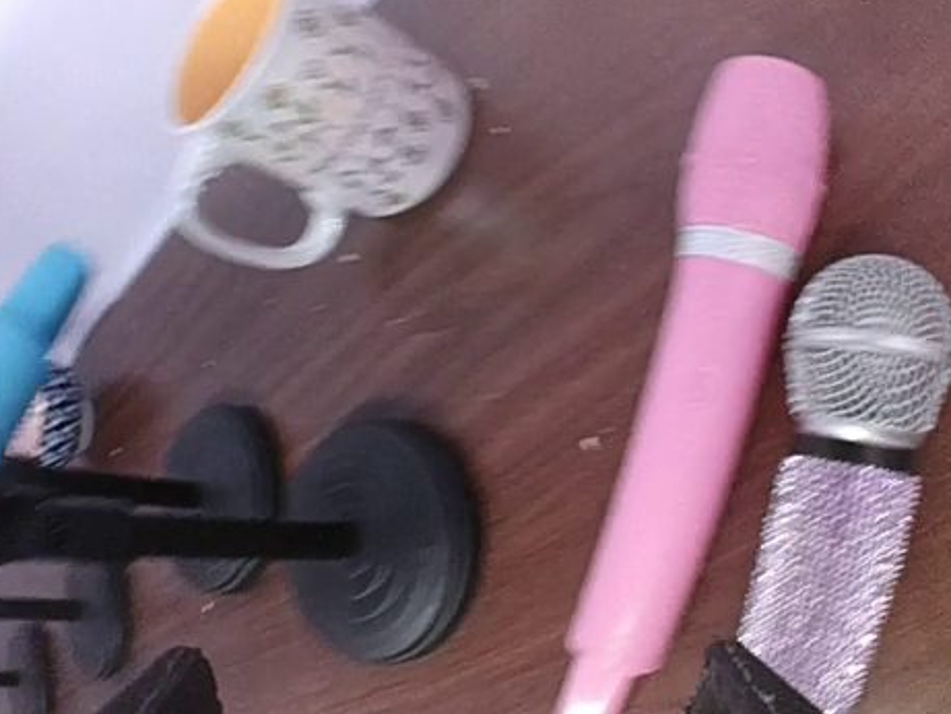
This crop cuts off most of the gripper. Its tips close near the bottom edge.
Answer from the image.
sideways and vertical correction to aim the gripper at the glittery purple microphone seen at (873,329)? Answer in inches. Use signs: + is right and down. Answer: +4.3, -0.8
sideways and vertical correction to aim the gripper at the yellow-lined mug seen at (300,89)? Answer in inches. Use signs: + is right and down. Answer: -2.3, -2.5
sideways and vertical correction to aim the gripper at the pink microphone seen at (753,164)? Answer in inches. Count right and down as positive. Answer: +3.7, -2.0
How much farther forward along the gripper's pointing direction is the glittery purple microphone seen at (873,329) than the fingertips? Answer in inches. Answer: 3.2
